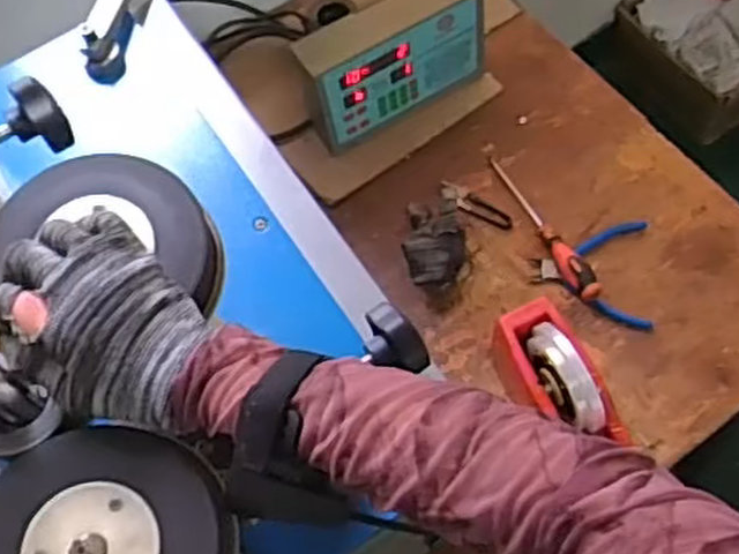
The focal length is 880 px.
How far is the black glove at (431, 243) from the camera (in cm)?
98.6
